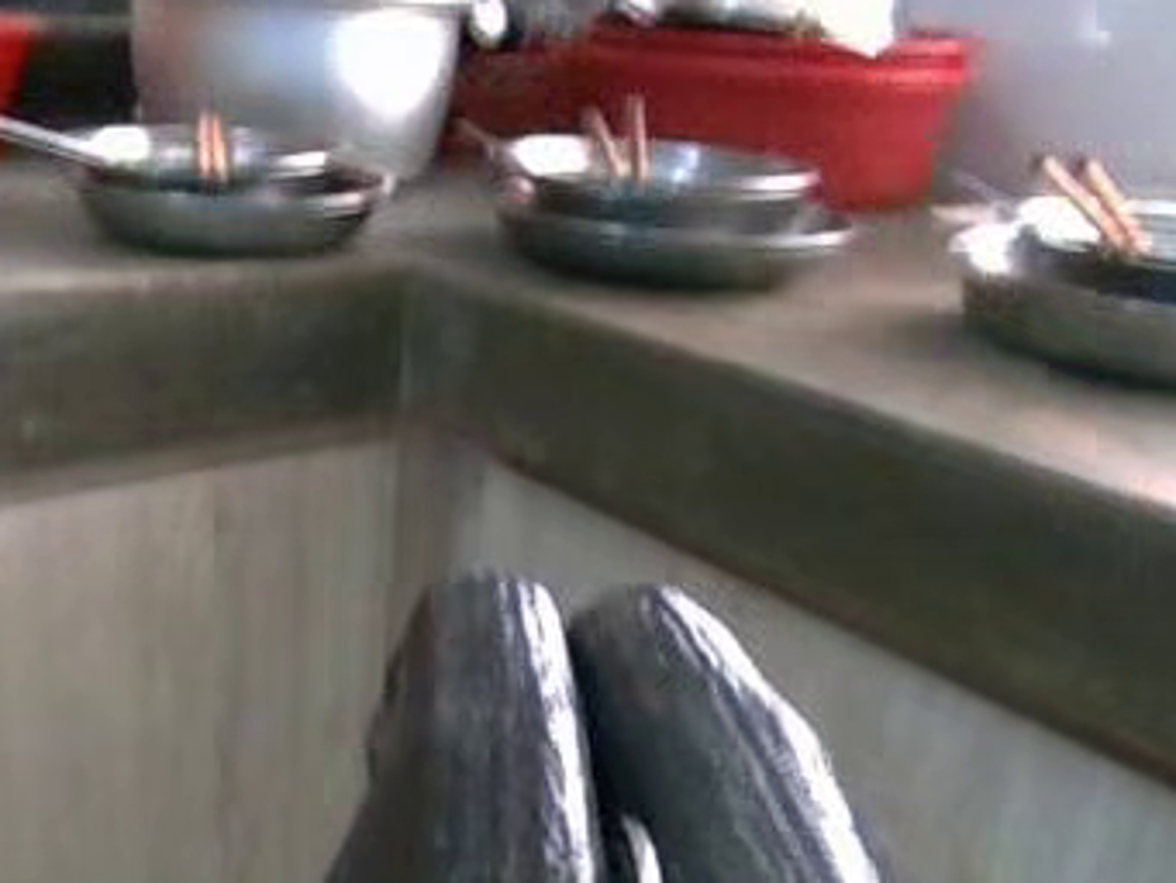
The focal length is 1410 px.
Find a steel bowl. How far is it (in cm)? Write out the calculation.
Pixel: (339, 60)
Edges: (132, 51), (451, 80)
Apparent size = √((451 − 132)² + (80 − 51)²) = 320 px
Actual size ≈ 19.7 cm
Depth = focal length × actual size ÷ apparent size = 1410 × 19.7 ÷ 320 = 86.8 cm
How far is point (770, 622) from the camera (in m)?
0.555
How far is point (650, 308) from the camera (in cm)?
60.2
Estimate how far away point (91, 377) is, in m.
0.587
